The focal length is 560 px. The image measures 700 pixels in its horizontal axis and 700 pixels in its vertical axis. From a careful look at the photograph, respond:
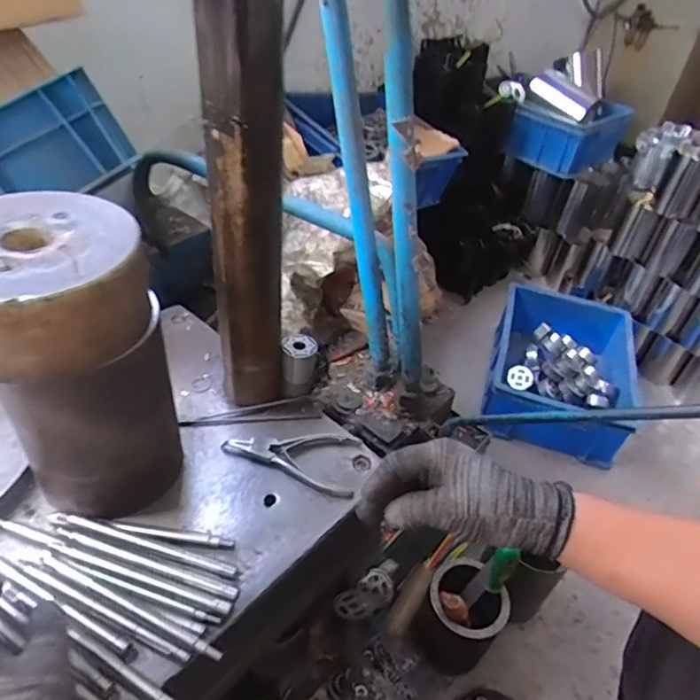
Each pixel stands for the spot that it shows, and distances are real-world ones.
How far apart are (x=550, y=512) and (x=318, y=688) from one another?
0.57 metres

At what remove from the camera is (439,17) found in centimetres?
153.9

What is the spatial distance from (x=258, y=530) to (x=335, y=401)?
10.48 inches

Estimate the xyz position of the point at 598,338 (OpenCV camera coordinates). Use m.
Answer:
(0.615, -0.027, 1.380)

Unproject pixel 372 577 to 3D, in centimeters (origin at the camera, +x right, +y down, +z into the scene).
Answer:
(2.8, 28.0, 68.7)

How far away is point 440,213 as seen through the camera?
1.48 meters

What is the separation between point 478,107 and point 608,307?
59.9cm

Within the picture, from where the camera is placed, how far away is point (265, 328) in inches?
22.52

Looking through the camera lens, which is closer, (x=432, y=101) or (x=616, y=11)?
(x=432, y=101)

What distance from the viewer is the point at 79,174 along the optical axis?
0.64 metres

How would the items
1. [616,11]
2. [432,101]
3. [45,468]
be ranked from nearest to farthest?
[45,468], [432,101], [616,11]

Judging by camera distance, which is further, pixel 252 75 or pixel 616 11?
pixel 616 11

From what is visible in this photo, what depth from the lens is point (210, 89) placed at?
1.353ft

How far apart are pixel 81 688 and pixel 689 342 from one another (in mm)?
1429

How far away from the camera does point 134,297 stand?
0.41 m

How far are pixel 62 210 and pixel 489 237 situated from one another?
1361 millimetres

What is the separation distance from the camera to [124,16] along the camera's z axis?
0.92 meters

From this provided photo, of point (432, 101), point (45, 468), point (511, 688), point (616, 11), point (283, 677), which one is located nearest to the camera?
point (45, 468)

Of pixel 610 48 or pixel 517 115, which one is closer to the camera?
pixel 517 115

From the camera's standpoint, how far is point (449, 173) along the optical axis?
136.9 cm

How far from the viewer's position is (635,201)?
1.34 metres

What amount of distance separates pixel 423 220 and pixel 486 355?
15.94 inches

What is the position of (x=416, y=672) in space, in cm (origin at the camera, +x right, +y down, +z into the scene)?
(9.7, 47.0, 81.1)
